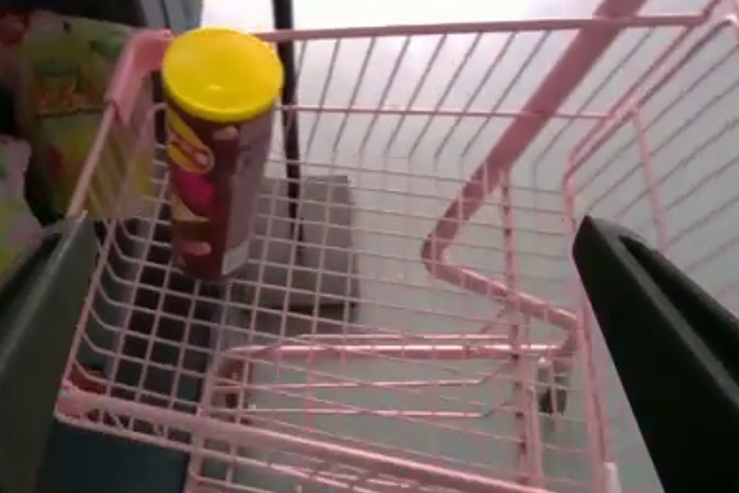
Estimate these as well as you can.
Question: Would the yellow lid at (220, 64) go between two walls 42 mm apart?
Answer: No.

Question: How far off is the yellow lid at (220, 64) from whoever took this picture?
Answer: 366 mm.

